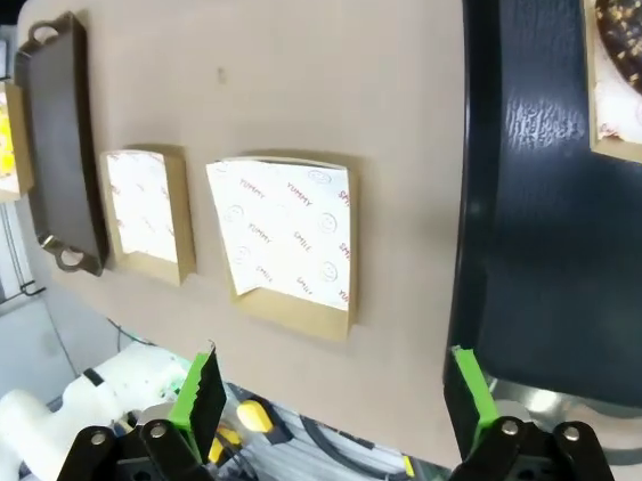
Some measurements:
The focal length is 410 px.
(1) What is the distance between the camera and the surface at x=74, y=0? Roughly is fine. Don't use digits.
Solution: Eighteen inches
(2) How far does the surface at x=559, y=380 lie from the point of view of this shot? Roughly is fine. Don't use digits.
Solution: Ten inches
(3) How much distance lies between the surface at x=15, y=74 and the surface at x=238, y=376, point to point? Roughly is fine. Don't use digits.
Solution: Twenty-seven inches
